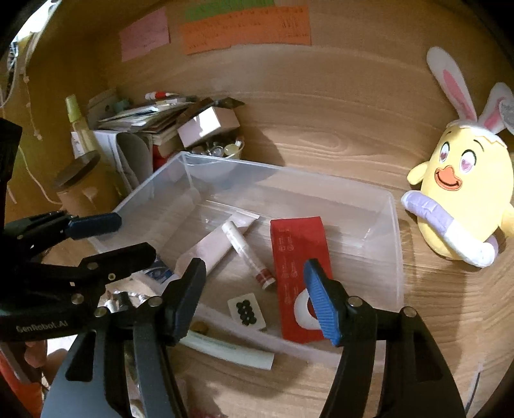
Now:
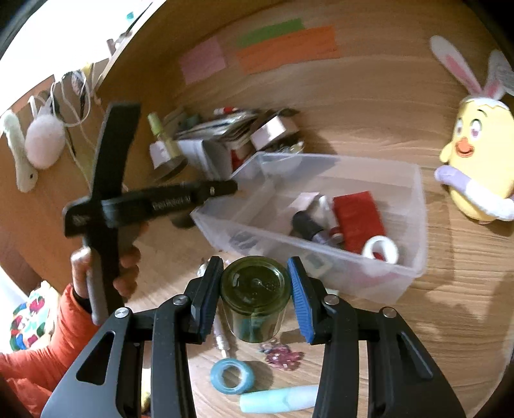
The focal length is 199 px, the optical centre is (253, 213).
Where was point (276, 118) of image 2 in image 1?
[211, 109]
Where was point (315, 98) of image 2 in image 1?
[266, 89]
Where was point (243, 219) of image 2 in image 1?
[157, 239]
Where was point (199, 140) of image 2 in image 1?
[114, 133]
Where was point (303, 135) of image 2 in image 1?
[244, 132]
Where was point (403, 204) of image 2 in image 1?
[362, 233]
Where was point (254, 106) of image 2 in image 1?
[191, 92]
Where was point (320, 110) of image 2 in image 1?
[269, 104]
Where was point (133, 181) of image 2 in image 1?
[52, 176]
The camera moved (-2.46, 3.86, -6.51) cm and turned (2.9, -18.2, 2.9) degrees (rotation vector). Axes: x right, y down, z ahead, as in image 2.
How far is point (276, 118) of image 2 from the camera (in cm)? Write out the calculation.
Same point in image 1: (211, 109)
Lens distortion: too large to triangulate
Estimated depth ≈ 32.3 cm
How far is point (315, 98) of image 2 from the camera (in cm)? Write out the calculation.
Same point in image 1: (266, 89)
Lens distortion: too large to triangulate
Estimated depth ≈ 31.7 cm
